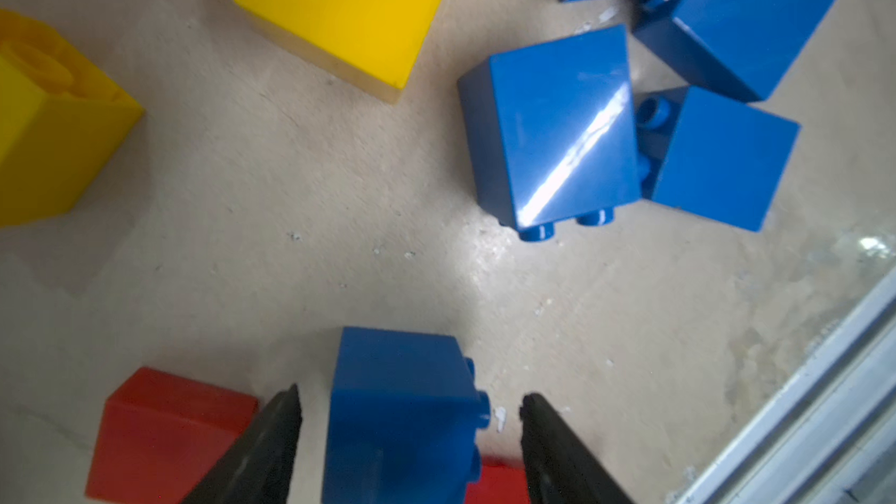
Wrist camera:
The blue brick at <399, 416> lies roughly 0.9 centimetres from the fingertips.
